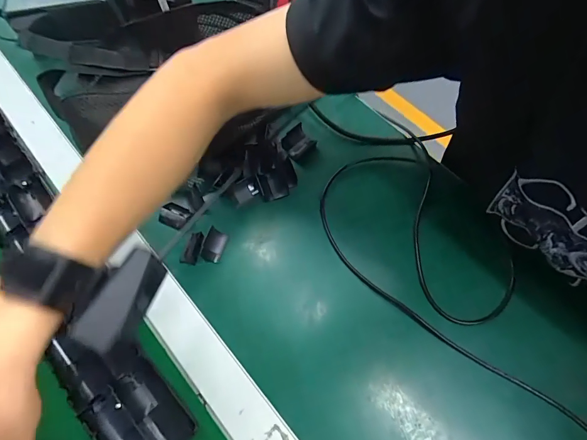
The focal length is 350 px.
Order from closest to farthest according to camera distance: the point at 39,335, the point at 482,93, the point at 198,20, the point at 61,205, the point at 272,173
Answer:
the point at 39,335 < the point at 61,205 < the point at 482,93 < the point at 272,173 < the point at 198,20

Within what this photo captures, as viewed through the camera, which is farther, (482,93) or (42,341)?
(482,93)

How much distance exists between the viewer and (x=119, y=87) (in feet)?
1.452

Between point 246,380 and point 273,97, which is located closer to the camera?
point 273,97

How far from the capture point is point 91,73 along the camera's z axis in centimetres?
43.8

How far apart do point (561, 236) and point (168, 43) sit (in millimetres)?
479

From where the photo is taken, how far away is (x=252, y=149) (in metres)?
0.395

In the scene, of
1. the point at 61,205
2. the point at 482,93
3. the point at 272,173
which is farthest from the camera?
the point at 272,173

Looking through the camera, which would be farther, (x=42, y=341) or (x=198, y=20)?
(x=198, y=20)

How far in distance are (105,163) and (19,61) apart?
0.374 m

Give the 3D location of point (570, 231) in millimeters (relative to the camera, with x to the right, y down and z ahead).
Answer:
(210, 8, 268)

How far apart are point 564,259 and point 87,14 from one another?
0.584 m

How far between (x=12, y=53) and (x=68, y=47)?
9.5cm

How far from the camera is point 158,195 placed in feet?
0.923

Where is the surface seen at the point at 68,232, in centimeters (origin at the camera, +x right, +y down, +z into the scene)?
(-16.0, 0.9, 25.0)

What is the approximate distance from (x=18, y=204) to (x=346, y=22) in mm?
376

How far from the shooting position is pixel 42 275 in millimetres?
219

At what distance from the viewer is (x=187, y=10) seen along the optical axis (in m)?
0.414

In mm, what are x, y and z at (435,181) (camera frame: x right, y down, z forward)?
(149, -40, 369)

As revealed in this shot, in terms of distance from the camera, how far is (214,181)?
0.383 m

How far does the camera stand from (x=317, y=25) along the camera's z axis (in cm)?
23.6

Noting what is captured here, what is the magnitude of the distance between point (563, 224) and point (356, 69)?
0.649ft

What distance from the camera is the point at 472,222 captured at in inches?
13.83
